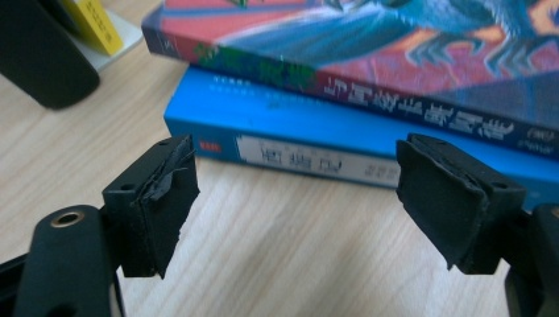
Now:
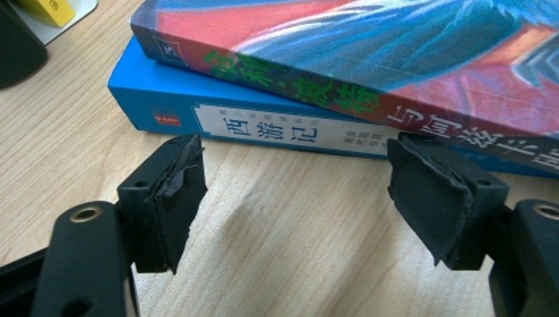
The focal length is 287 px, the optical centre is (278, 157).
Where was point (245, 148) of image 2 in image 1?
[275, 174]
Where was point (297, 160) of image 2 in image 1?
[321, 186]
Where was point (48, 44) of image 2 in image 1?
[100, 71]
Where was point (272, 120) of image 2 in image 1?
[303, 153]
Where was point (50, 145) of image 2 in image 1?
[102, 162]
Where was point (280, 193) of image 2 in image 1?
[306, 215]
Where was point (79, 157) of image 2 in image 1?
hidden
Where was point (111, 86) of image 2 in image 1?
[166, 117]
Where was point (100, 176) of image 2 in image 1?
hidden
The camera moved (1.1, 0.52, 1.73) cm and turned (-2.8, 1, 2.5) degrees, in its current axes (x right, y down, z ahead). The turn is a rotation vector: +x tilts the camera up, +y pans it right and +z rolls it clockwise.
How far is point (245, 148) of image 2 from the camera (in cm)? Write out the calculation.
Same point in image 1: (275, 174)
Lens distortion: small
Corrected for the turn = (275, 174) rotated by (2.8, -1, -2.5) degrees = (270, 160)
Shift in x = 270 - 245 = 25 px
Pixels from centre = 270 - 278 = -8 px
Depth = (focal length * move right - pixels from centre * move ahead) / shift = (287 * 1.1 - (-8) * 1.73) / 25 = (315.7 - (-13.84)) / 25 = 329.54 / 25 = 13.2 cm
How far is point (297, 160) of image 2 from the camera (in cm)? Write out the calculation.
Same point in image 1: (321, 186)
Lens distortion: small
Corrected for the turn = (321, 186) rotated by (2.8, -1, -2.5) degrees = (317, 170)
Shift in x = 317 - 297 = 20 px
Pixels from centre = 317 - 278 = 39 px
Depth = (focal length * move right - pixels from centre * move ahead) / shift = (287 * 1.1 - 39 * 1.73) / 20 = (315.7 - 67.47) / 20 = 248.23 / 20 = 12.4 cm
